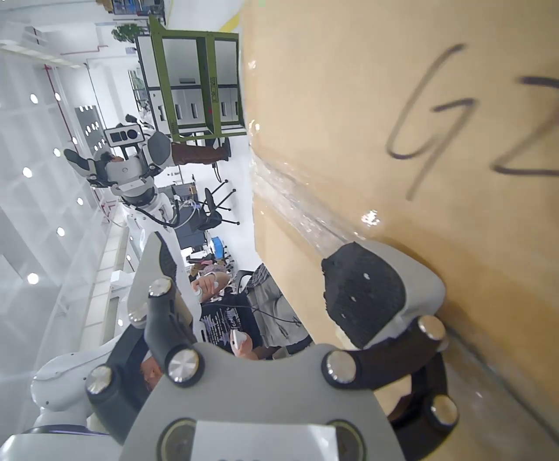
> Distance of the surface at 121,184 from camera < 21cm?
Nope
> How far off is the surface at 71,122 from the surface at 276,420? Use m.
Around 7.451m
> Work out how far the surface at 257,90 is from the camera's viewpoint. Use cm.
Around 13.6cm
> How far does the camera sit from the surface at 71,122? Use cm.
Around 491.1cm
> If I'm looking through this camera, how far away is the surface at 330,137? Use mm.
Around 89mm
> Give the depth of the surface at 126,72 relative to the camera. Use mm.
Around 4608mm
